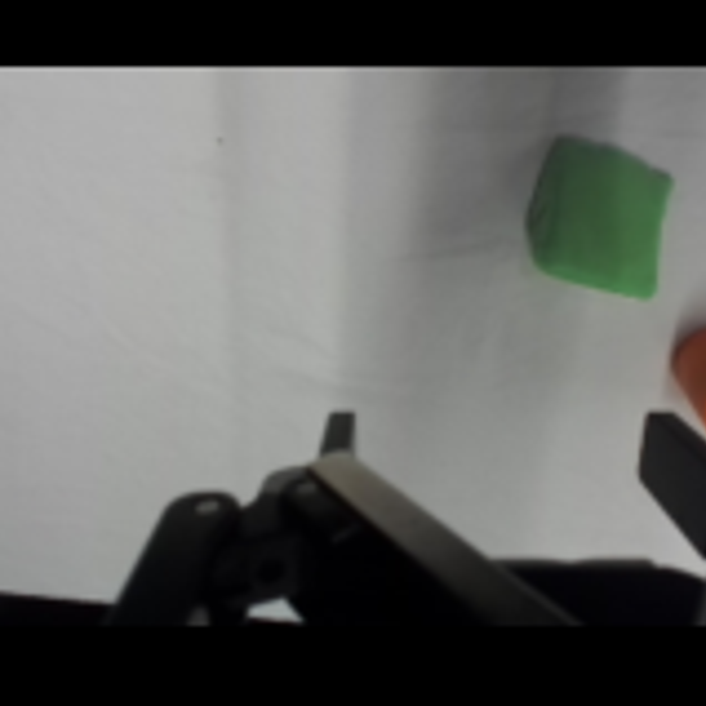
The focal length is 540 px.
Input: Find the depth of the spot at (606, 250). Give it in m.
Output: 0.323 m.
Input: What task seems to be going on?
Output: A robot gripper seems to be approaching colored objects on a white surface, perhaps to pick one up.
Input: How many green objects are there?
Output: Just one.
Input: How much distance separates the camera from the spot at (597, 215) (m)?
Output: 0.327 m.
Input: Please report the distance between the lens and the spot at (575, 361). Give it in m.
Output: 0.412 m.
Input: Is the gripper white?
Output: No, it's black.
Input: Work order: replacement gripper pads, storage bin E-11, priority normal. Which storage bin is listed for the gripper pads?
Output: The gripper pads are listed in storage bin E-11.
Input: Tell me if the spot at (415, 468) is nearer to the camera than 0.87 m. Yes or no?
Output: Yes.
